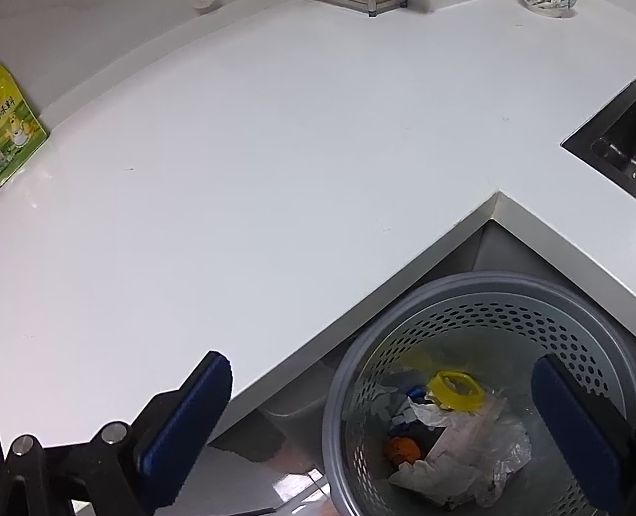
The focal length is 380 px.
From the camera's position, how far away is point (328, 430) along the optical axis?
0.837 feet

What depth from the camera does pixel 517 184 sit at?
26.4 cm

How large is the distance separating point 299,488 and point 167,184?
33.49 inches

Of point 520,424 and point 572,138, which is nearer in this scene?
point 572,138

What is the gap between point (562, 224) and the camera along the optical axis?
23.7 centimetres

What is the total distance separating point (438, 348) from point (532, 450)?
203 millimetres

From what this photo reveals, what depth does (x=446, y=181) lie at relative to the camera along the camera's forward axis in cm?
27.8

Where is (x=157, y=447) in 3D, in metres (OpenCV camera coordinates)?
(-0.038, 0.042, 0.072)

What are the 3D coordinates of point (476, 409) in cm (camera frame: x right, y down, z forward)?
(19.8, 19.9, 42.6)

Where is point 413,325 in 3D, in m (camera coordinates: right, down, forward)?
(0.083, 0.060, 0.319)

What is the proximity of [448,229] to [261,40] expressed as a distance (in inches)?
17.31

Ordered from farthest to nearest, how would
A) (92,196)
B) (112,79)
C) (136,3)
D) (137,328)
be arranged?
(112,79)
(136,3)
(92,196)
(137,328)

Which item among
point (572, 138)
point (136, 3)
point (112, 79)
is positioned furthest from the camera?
point (112, 79)

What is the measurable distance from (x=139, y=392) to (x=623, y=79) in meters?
0.633

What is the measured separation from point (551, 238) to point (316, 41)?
1.342 feet

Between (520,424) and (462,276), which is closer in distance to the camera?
(462,276)

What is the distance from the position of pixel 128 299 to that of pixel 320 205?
17.1 cm

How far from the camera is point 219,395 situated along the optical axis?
0.104 metres

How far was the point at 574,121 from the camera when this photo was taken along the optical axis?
0.298 metres

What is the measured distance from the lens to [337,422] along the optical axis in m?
0.259

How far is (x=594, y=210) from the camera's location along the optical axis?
0.777ft

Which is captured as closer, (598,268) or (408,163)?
(598,268)

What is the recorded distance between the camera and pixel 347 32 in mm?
470
